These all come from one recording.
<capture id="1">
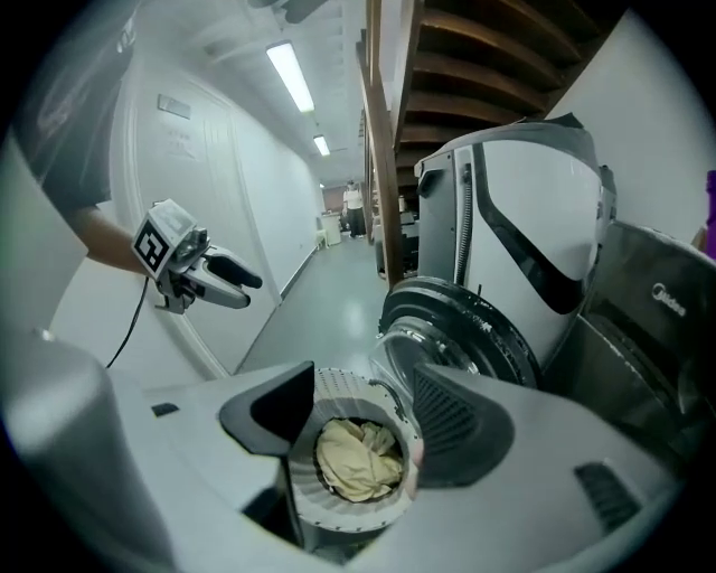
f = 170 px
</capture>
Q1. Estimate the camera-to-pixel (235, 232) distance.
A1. Approximately 1.170 metres

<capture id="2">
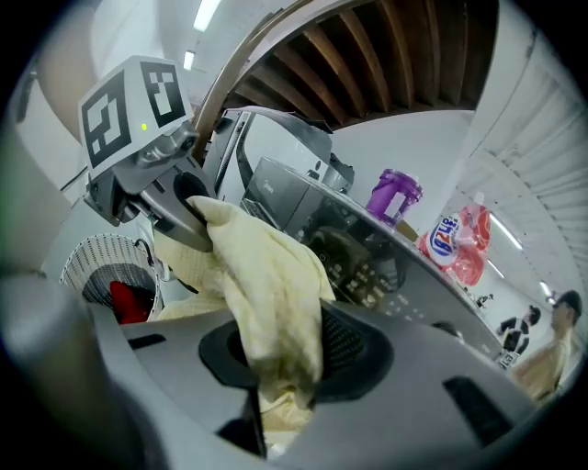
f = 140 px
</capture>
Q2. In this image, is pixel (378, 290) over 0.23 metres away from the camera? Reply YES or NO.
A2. NO

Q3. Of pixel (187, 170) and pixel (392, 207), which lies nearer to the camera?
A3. Pixel (187, 170)

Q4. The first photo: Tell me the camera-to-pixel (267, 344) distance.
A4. Approximately 1.264 metres

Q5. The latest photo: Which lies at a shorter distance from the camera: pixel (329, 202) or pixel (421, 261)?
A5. Pixel (421, 261)

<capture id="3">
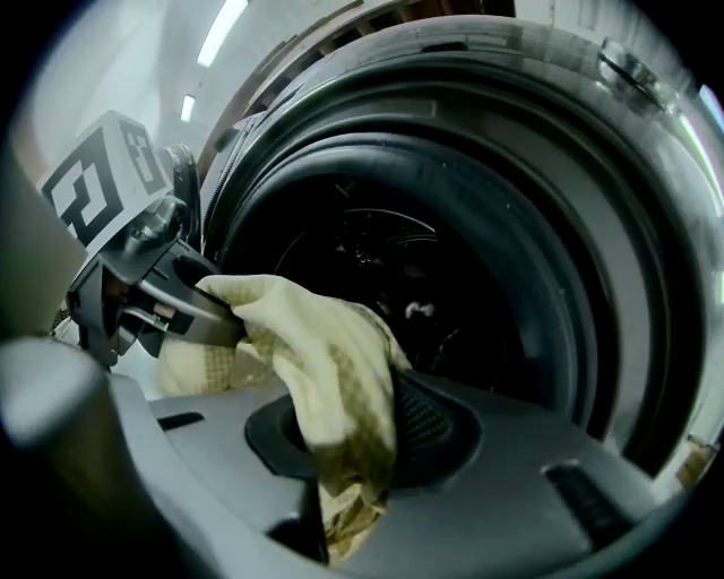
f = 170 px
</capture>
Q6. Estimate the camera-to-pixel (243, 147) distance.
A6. Approximately 0.423 metres

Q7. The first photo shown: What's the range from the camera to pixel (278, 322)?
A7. Approximately 1.528 metres

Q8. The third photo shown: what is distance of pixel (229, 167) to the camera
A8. Approximately 0.439 metres

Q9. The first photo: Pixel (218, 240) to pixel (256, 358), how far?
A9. Approximately 0.934 metres

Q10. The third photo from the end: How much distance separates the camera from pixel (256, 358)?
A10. Approximately 1.113 metres

